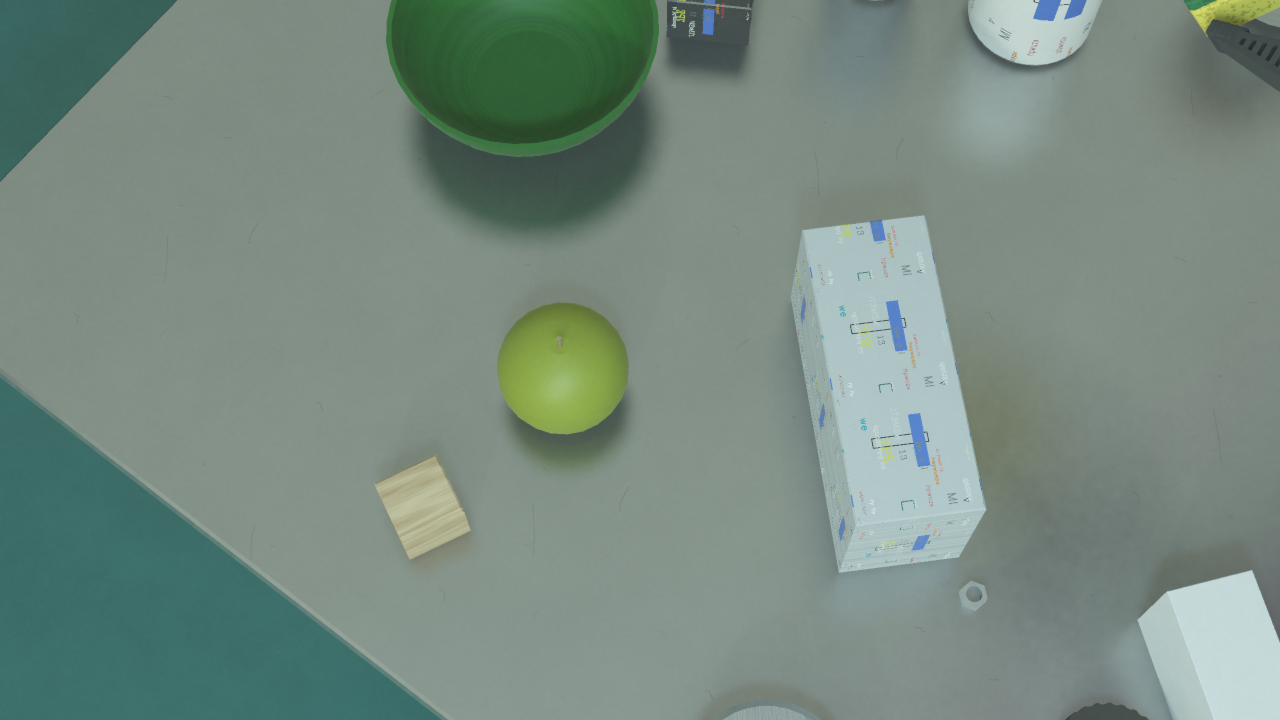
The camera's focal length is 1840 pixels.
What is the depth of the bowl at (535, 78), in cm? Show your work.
True span ~ 14.0 cm
Endpoints: (396, 78), (645, 78)
Span in the image = 645 - 396 = 249 px
Distance from the camera = focal length * true span / span in the image = 1840 * 14.0 / 249 = 103.5 cm
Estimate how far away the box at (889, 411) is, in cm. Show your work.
True span ~ 17.9 cm
Endpoints: (856, 223), (916, 562)
Span in the image = sqrt((916 - 856)**2 + (562 - 223)**2) = 344 px
Distance from the camera = focal length * true span / span in the image = 1840 * 17.9 / 344 = 95.7 cm
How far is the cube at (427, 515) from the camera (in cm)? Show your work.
True span ~ 4.5 cm
Endpoints: (405, 469), (441, 544)
Span in the image = sqrt((441 - 405)**2 + (544 - 469)**2) = 83 px
Distance from the camera = focal length * true span / span in the image = 1840 * 4.5 / 83 = 99.8 cm
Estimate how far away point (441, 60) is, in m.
1.08
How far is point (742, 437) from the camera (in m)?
1.00
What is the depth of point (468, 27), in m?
1.09
